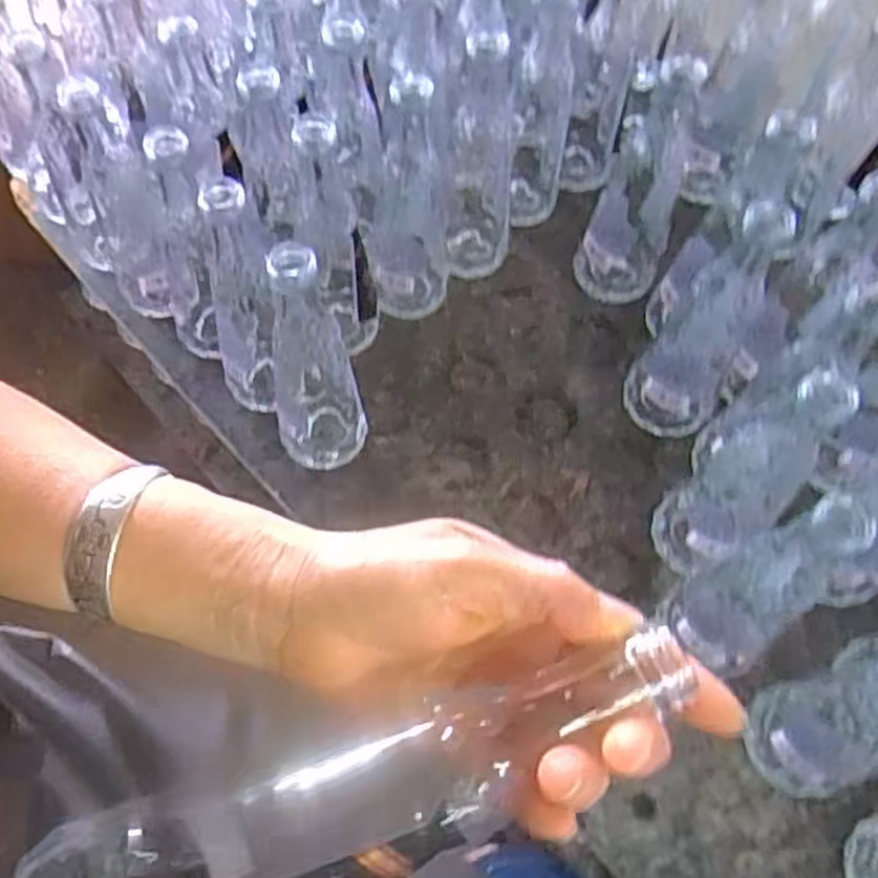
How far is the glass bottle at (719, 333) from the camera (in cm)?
56.2
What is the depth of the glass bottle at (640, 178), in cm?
63.3
